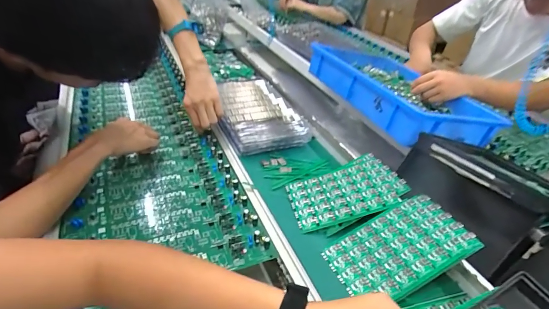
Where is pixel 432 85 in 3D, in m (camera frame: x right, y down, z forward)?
(0.379, -0.165, 0.798)

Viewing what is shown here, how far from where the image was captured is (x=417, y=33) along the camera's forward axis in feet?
3.521

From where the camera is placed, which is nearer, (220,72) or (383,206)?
(383,206)

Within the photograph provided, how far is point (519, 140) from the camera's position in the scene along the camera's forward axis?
2.707ft

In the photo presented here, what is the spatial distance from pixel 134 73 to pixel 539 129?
3.186 feet

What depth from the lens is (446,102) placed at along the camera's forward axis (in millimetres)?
812

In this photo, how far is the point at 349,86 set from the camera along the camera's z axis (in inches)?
30.36

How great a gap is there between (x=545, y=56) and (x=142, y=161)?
1.068m

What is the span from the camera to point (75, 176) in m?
0.517

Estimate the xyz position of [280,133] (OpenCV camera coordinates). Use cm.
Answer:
(1.1, -4.4, 68.1)

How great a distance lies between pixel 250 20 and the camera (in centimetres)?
138.1

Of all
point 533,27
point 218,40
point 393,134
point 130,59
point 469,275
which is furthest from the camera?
point 218,40

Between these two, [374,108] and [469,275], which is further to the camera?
[374,108]

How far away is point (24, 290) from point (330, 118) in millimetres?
918

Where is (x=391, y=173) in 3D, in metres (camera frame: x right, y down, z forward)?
(0.200, 0.032, 0.573)

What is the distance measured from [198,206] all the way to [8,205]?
26.1 centimetres

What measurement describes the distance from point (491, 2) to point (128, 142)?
1077 mm

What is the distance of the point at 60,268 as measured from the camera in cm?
28.2

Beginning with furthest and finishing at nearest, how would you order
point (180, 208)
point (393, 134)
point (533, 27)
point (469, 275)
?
point (533, 27) → point (393, 134) → point (180, 208) → point (469, 275)

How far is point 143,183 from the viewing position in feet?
1.957

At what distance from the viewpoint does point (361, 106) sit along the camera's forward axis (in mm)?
747

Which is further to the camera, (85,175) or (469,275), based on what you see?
(85,175)

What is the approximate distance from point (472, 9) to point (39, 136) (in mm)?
1213
